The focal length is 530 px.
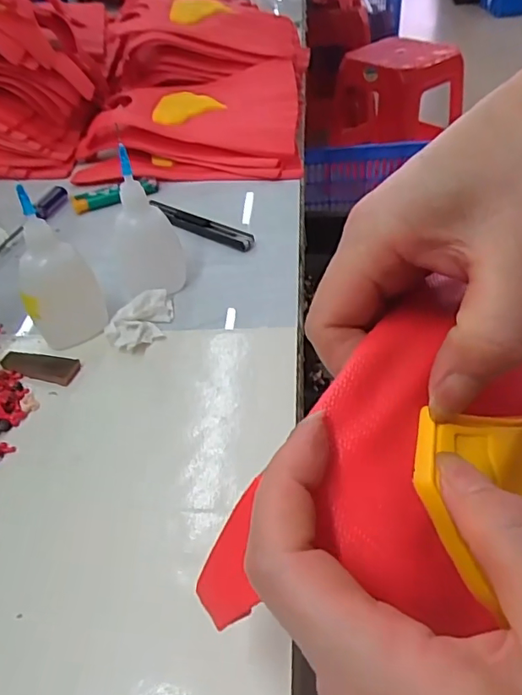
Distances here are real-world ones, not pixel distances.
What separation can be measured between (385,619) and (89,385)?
0.775 feet

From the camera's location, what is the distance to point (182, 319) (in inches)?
14.03

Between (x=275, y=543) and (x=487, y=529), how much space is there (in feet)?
0.177

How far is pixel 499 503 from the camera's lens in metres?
0.139

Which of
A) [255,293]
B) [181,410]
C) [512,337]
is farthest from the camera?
[255,293]

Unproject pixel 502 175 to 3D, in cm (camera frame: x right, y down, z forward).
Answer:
(7.3, -5.2, 16.0)

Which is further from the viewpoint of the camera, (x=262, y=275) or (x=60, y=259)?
(x=262, y=275)

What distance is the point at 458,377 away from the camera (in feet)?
0.535

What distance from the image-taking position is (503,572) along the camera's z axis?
128 millimetres

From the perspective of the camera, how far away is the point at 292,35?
2.088 feet

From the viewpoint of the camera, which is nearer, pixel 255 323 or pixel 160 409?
pixel 160 409

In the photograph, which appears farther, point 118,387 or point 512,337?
point 118,387

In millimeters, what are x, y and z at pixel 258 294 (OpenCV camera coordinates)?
(-2, -37, 370)

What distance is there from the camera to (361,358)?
0.174 metres

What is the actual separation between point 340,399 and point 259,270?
0.775 ft

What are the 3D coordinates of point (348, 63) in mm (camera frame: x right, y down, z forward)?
(286, -931, 1736)

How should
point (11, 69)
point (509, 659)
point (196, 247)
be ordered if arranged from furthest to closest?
point (11, 69) > point (196, 247) > point (509, 659)

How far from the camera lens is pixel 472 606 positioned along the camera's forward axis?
0.162m

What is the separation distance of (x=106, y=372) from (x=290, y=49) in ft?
1.580

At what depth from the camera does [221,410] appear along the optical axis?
294mm

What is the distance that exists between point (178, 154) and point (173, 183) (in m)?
0.032

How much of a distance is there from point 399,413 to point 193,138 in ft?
1.354

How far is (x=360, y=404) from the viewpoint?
169mm
